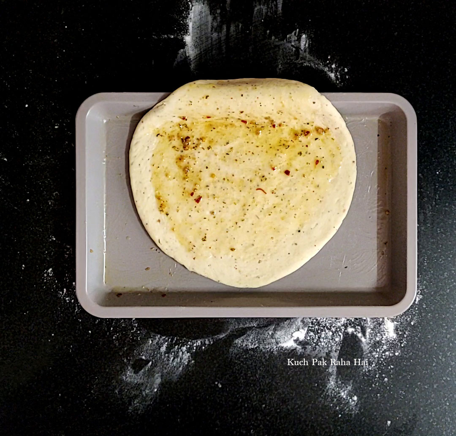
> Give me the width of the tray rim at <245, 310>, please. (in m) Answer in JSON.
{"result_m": 0.254}
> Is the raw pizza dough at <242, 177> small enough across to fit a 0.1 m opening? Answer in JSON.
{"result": false}
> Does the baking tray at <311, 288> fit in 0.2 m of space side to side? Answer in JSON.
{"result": false}
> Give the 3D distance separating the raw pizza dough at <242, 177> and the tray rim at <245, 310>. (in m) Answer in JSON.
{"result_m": 0.144}
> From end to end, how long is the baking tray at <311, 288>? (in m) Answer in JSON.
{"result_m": 0.380}
